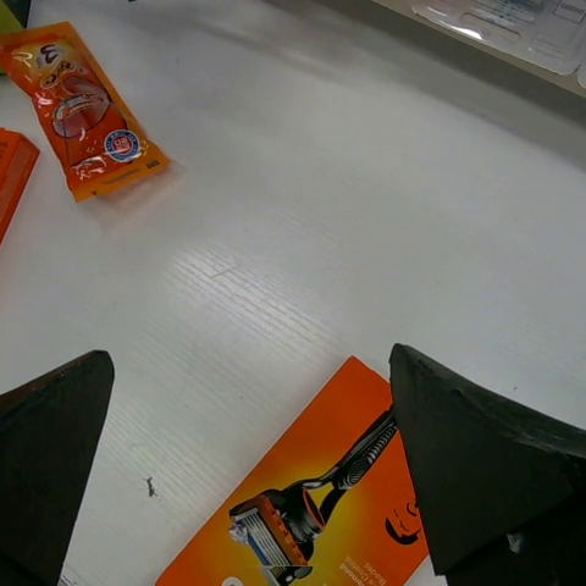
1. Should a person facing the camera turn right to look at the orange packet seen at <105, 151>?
yes
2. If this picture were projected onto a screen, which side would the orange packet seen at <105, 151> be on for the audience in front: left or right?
left
